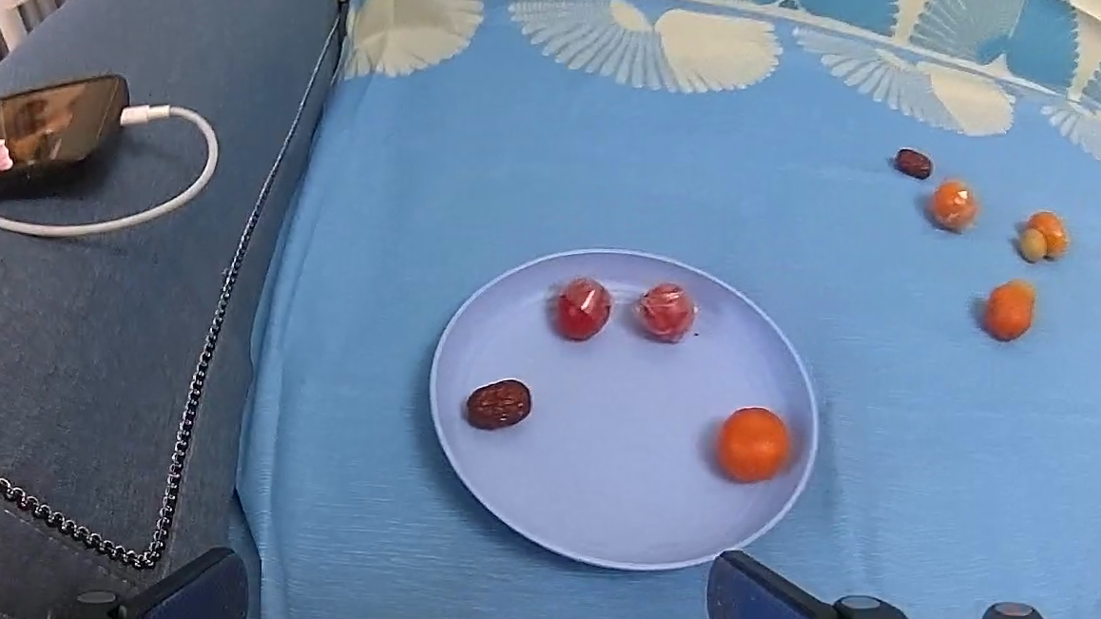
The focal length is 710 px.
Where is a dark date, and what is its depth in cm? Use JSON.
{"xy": [500, 404], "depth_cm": 35.2}
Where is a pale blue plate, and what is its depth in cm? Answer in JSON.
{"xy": [610, 477], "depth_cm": 34.3}
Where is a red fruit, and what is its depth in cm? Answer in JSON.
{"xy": [585, 305], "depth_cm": 38.5}
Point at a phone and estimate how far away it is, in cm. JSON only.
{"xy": [29, 143], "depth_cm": 25.1}
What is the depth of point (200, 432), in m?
0.31
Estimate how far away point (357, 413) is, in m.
0.36
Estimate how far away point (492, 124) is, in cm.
53.6
